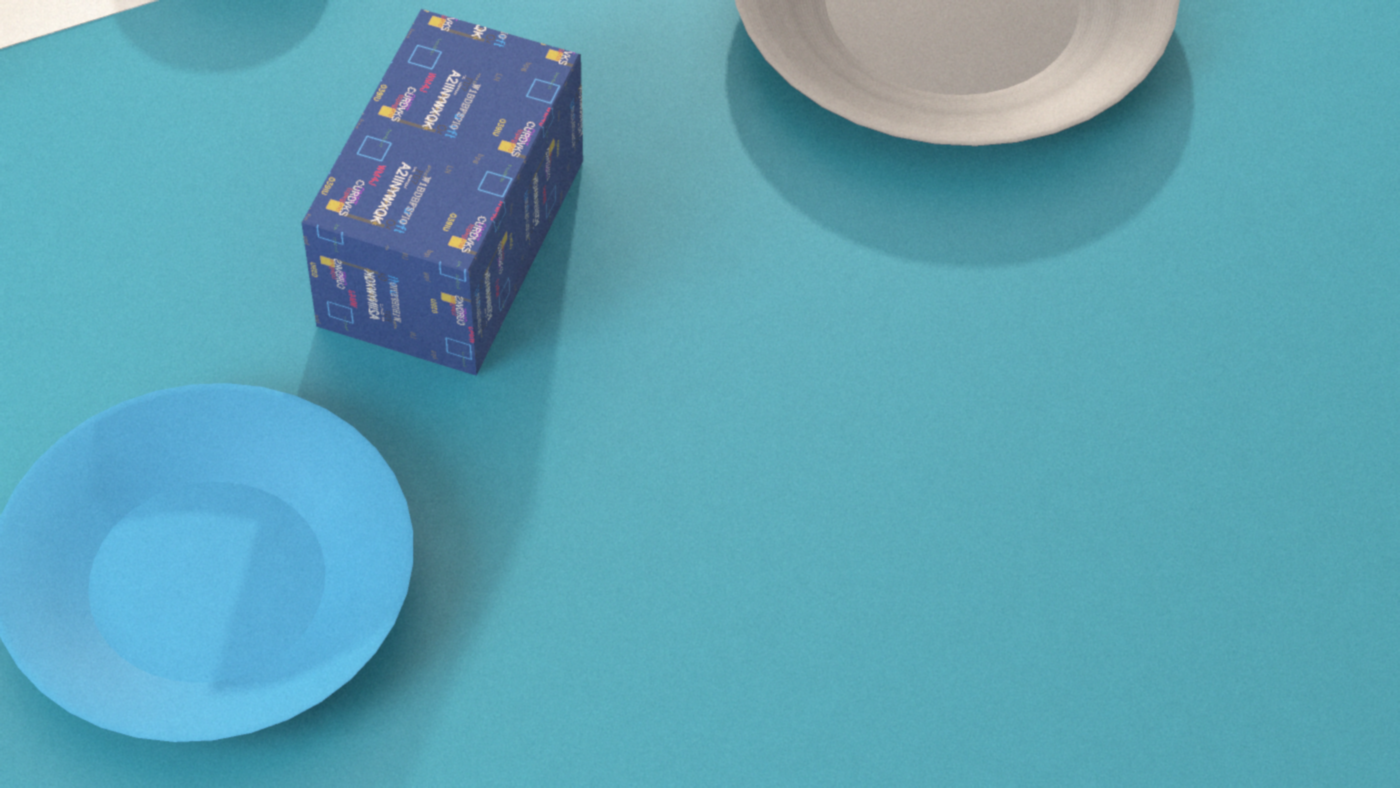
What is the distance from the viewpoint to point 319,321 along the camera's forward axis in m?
1.30

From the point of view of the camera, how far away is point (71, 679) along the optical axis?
1180 mm

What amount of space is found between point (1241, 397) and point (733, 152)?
0.831 ft

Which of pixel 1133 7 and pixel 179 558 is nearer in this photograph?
pixel 179 558

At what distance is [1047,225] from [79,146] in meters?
0.43

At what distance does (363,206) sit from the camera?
1.25 m

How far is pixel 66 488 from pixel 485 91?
24.2 centimetres

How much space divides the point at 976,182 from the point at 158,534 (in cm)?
39.6

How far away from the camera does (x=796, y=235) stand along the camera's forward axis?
1335mm

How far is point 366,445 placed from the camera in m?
1.24

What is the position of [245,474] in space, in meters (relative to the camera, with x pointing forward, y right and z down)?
(1.250, -0.188, 0.033)

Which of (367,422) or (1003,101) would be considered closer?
(367,422)

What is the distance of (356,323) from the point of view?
128.7 centimetres

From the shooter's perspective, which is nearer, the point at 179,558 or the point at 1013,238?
the point at 179,558

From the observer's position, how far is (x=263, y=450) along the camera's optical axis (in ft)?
4.10

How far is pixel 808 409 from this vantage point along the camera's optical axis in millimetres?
1281

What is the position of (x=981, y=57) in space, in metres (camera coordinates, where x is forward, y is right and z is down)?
(1.392, 0.130, -0.155)

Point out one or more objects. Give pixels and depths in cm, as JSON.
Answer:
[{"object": "plate", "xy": [202, 562], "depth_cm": 122.7}]
